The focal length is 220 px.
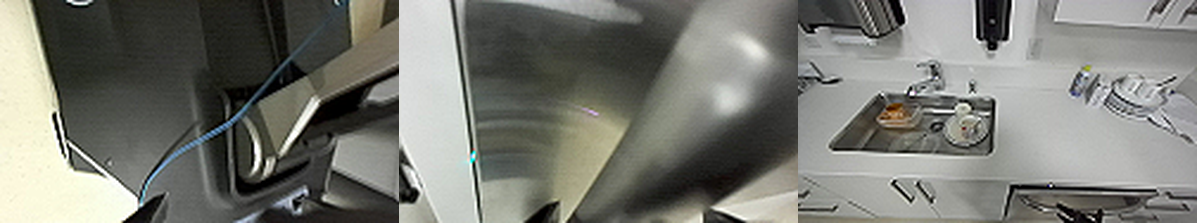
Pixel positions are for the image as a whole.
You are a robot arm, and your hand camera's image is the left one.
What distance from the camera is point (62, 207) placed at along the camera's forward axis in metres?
0.56

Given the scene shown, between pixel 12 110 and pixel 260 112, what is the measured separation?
0.54 meters

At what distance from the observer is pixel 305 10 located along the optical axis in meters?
0.46

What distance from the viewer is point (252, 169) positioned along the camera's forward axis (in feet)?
1.01

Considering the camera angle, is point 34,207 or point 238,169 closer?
point 238,169

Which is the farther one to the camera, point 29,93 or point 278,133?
point 29,93

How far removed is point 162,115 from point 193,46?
0.388ft

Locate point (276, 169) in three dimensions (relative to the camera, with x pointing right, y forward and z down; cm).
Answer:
(11.2, 31.2, 8.4)

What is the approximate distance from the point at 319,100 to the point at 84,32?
1.019 feet

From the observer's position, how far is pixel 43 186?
53.1 centimetres

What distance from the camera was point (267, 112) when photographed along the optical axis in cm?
29.2

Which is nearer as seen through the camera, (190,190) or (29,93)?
(190,190)

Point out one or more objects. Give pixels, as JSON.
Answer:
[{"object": "blue cable", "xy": [238, 115]}]

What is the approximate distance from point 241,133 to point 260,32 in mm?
241

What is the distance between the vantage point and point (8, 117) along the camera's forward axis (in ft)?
1.58

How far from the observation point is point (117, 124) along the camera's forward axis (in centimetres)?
30.6

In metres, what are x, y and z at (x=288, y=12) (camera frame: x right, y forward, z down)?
(0.180, 0.436, -0.200)

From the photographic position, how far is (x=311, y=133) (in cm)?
26.9
